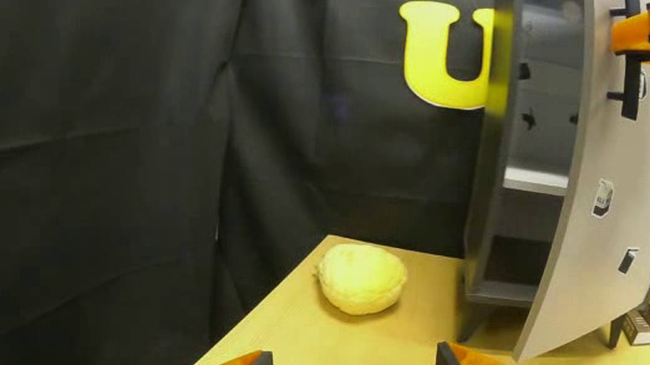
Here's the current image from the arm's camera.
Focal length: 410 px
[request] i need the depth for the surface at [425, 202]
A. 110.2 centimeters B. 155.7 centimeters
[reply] A
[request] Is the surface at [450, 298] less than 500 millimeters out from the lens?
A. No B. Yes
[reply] A
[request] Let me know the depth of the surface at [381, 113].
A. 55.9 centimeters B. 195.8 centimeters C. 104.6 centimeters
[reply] C
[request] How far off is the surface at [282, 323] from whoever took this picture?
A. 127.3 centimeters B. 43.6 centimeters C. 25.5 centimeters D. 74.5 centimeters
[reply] D
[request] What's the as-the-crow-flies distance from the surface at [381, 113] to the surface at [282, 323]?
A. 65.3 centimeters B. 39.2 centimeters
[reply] A
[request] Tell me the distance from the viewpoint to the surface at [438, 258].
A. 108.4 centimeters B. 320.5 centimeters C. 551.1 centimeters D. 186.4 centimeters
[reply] A
